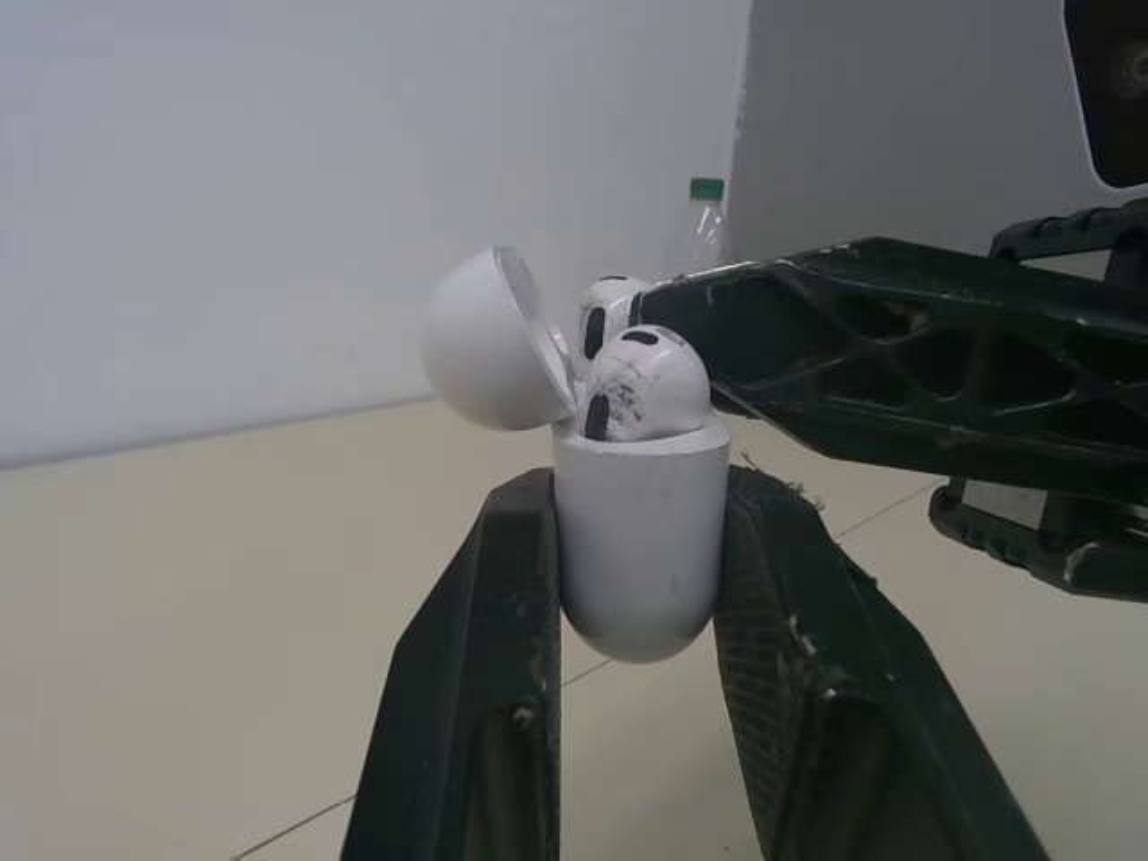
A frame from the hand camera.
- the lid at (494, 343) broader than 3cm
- No
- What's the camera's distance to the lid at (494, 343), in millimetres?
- Approximately 77mm
